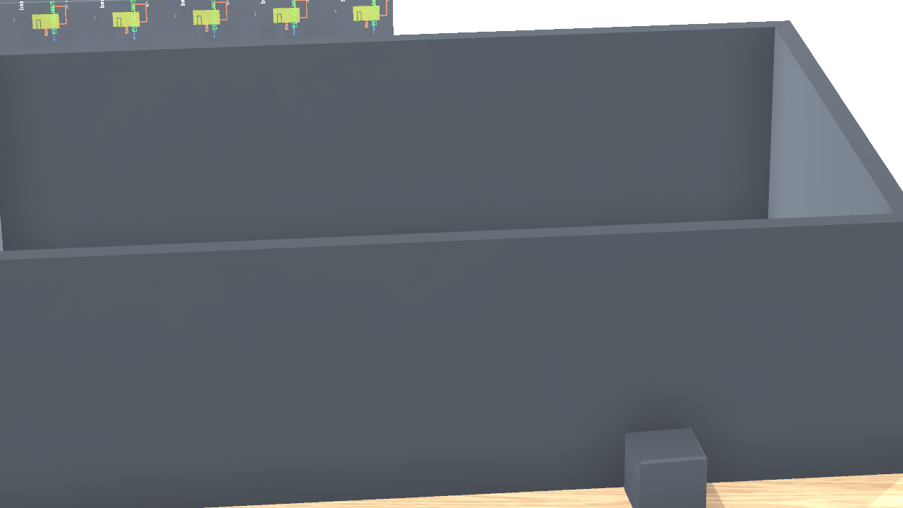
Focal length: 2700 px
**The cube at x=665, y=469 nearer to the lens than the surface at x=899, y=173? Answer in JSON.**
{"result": true}

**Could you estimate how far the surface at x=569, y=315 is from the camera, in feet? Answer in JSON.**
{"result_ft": 5.3}

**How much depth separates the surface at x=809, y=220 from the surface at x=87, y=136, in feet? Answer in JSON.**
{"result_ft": 1.1}

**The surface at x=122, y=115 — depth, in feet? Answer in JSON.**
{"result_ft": 6.4}

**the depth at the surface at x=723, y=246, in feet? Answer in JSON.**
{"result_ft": 5.3}

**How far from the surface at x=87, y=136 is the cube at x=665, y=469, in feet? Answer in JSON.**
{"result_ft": 1.9}

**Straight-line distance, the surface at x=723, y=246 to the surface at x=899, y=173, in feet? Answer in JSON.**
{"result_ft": 2.4}

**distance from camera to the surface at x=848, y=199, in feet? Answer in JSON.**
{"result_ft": 5.8}

